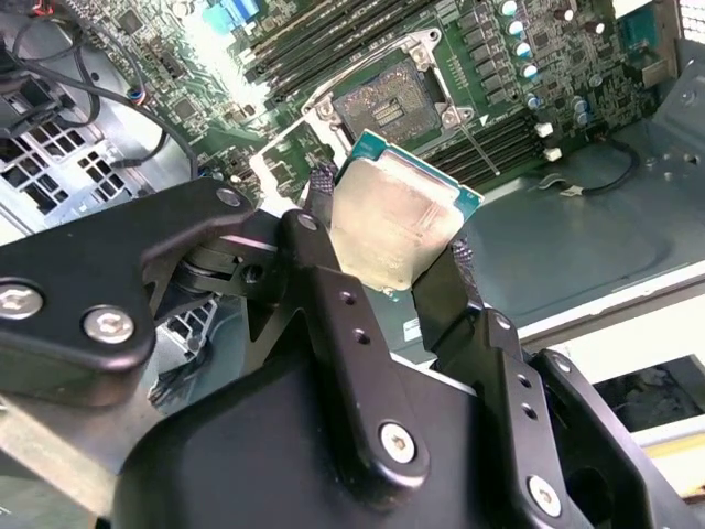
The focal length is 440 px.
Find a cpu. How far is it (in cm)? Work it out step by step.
Location: (397, 215)
Opposite edges: (334, 187), (440, 249)
Size in the image = √((440 - 334)² + (249 - 187)²) = 123 px
Real size ≈ 4.2 cm
Depth = focal length · real size / size in the image = 440 · 4.2 / 123 = 15.0 cm
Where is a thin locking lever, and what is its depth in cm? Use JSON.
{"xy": [479, 149], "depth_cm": 31.0}
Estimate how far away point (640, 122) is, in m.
0.295
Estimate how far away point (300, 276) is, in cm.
9.3
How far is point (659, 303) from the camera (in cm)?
20.0
